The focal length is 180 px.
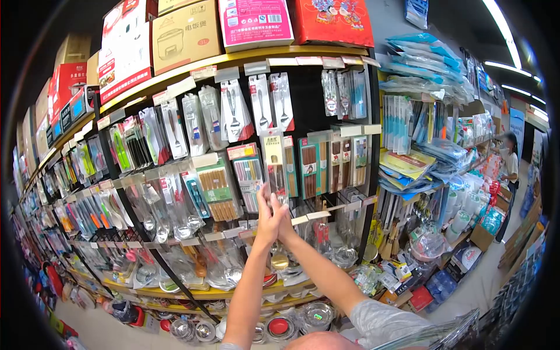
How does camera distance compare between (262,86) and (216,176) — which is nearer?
(262,86)

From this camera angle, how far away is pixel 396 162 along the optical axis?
0.70 metres

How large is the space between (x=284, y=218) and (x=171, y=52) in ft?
2.21

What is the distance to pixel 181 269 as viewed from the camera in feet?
2.94

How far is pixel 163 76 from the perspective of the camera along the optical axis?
1.433 feet

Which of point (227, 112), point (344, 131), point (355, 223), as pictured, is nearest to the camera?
point (227, 112)

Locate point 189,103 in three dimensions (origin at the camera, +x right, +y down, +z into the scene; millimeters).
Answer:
(-330, -255, 549)

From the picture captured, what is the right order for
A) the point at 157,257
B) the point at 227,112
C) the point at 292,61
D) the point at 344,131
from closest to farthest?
1. the point at 292,61
2. the point at 227,112
3. the point at 344,131
4. the point at 157,257

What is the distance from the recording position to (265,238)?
1.322 feet

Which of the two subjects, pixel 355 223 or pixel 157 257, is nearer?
pixel 157 257

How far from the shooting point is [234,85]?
0.54 meters

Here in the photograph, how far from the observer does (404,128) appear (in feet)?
2.15

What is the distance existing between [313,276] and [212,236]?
1.706 feet

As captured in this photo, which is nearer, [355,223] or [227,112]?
[227,112]

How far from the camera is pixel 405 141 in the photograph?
676 millimetres

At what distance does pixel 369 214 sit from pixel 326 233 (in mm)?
282

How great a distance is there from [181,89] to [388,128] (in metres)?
0.91

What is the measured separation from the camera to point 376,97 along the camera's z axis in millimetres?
612

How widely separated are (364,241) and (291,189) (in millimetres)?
561

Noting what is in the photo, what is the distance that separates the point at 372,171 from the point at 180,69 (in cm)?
89.4

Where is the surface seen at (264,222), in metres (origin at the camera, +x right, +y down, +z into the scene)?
(-0.041, 0.116, 0.423)

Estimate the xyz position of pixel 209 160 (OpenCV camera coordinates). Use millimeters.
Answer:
(-246, -49, 584)

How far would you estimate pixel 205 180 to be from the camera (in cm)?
66.7
